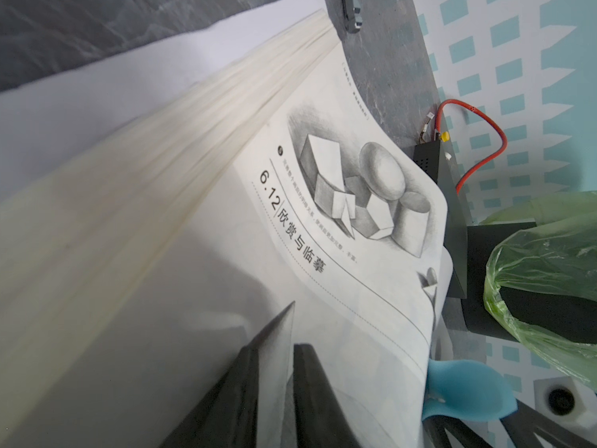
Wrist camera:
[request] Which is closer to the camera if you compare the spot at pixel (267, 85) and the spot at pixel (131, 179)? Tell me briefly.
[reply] The spot at pixel (131, 179) is closest.
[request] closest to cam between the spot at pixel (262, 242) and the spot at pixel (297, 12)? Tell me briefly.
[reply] the spot at pixel (262, 242)
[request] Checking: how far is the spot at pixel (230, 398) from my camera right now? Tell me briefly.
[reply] Approximately 0.072 meters.
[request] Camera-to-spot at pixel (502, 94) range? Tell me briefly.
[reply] It's roughly 0.470 meters from the lens.
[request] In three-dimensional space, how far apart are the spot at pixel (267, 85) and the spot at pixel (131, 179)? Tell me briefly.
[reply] The distance is about 0.073 meters.
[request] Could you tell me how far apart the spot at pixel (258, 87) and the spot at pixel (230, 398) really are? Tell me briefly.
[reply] 0.107 meters or so.
